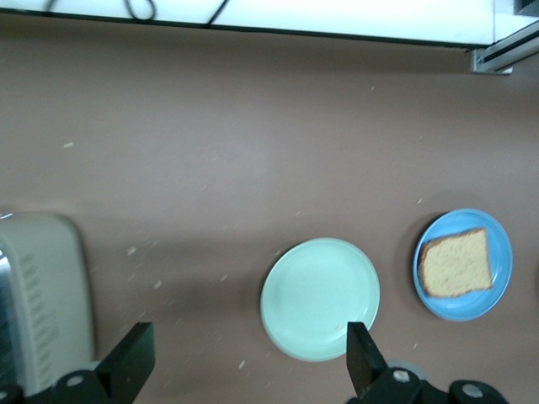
- left/right distance from the fingertips to the pale green plate near (319, 299)
Roughly is fine. Reply in plain English.
- In the left-right direction, the pale green plate near (319, 299) is displaced from the claw by 9 cm to the right.
- left/right distance from the fingertips to the toaster near (41, 295)
Roughly is fine. Reply in plain English.
- In the left-right direction, the toaster near (41, 295) is displaced from the claw by 24 cm to the left.
- Would a 70 cm advance of the TCP along its approach vector fall short of the pale green plate near (319, 299)? True or false?
- false
- Question for the scene: gripper goes 7 cm ahead in its facing direction — is the toaster near (41, 295) still beyond it? True or false?
- true
